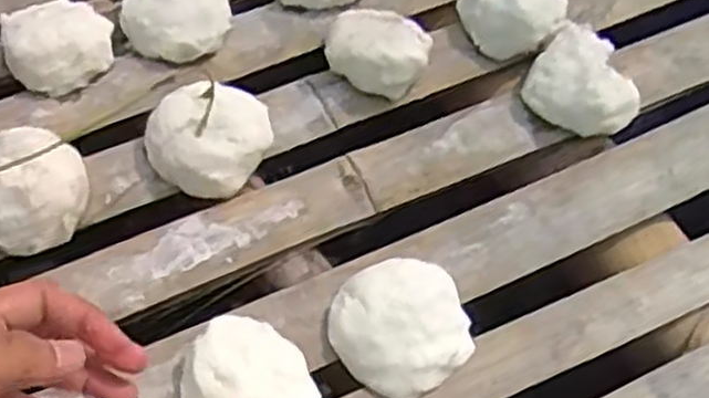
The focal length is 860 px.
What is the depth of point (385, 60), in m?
0.597
